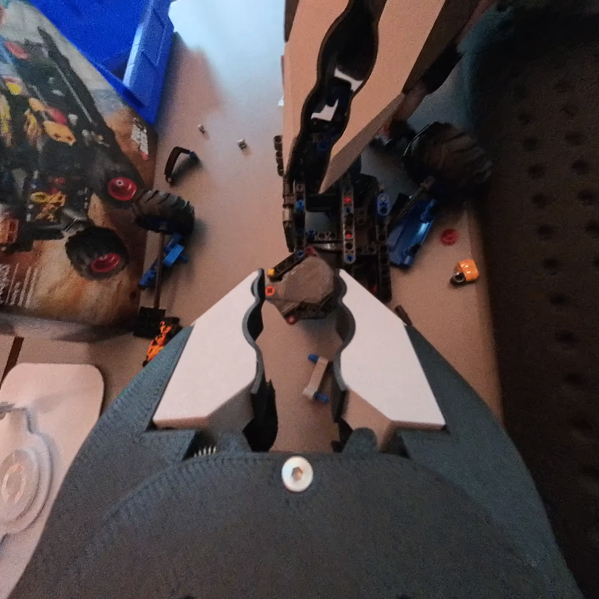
Input: From this vantage point, how far off is the grey motor block at (304, 288) (cm)? Roughly is fine.
Output: 17
Input: what depth is the surface at (168, 417) at
Report lengths in cm. Roughly is fine.
Output: 6
Input: I'd like the distance from the camera to the surface at (401, 10). Report lengths in cm. Roughly is fine.
Output: 12
